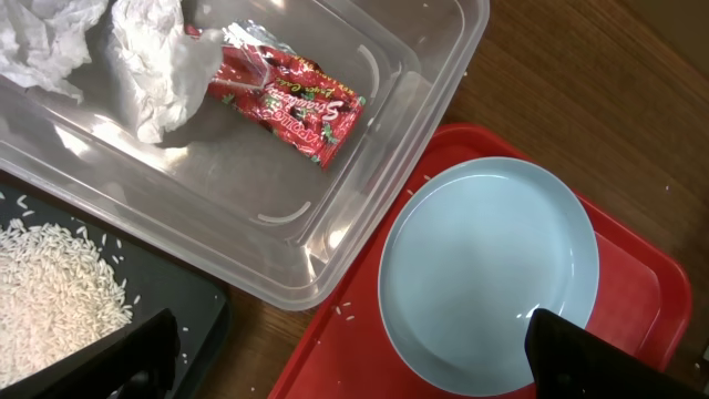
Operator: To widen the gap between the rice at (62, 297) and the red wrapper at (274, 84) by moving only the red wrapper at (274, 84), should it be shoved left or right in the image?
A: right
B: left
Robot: A
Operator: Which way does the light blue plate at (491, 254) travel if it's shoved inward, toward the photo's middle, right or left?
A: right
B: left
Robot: B
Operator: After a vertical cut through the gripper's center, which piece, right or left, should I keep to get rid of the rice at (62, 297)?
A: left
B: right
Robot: B
